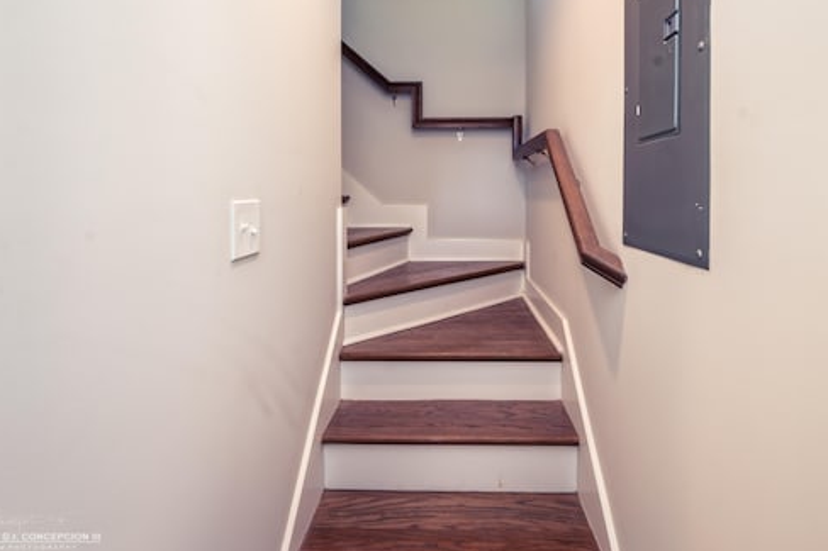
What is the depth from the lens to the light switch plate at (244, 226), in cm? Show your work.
Edge pixels: (245, 199), (245, 258)
Physical size across the view ≈ 11.9 cm
Apparent size = 258 - 199 = 59 px
Focal length ≈ 490 px
Distance = focal length * physical size / apparent size = 490 * 11.9 / 59 = 98.8 cm
